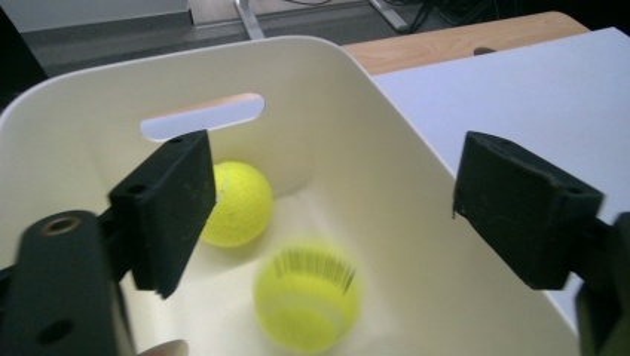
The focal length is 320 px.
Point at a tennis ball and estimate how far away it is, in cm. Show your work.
Location: (239, 218)
Opposite edges: (232, 245), (247, 165)
Apparent size = sqrt((247 - 232)^2 + (245 - 165)^2) = 81 px
True size ≈ 6.2 cm
Distance from the camera = focal length * true size / apparent size = 320 * 6.2 / 81 = 24.5 cm
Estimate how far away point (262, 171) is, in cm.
27.5
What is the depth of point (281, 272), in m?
0.23
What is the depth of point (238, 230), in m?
0.24
